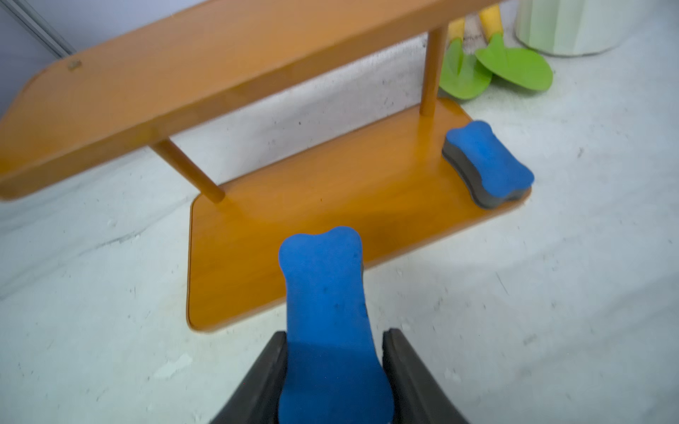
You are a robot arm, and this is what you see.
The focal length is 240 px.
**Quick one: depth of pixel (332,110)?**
About 29.8 cm.

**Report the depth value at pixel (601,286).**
About 15.9 cm.

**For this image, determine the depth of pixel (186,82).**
About 10.0 cm.

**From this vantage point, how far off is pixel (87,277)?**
About 24.7 cm.

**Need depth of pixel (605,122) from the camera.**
About 21.6 cm.

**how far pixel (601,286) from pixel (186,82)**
About 26.6 cm.

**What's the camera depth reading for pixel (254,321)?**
About 19.2 cm.

